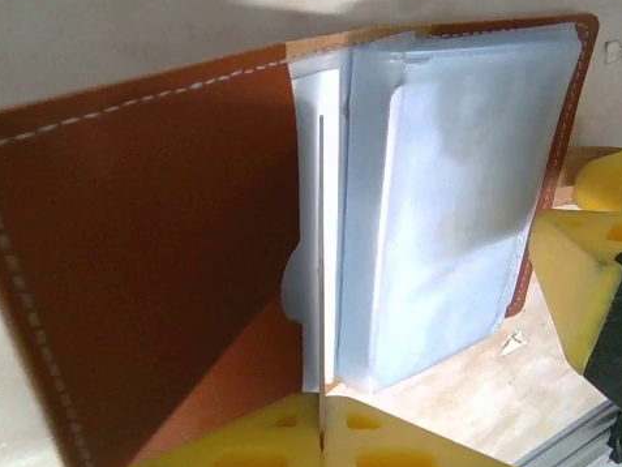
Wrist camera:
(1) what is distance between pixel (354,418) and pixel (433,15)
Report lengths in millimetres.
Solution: Best guess: 90 mm.
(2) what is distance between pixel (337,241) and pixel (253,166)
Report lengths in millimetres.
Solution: Best guess: 30 mm.
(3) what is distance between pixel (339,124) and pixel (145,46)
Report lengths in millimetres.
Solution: Best guess: 43 mm.
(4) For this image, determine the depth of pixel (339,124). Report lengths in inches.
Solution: About 4.4 in from the camera.
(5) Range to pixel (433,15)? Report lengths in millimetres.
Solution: Around 117 mm.
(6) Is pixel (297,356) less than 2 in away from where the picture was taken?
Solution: no
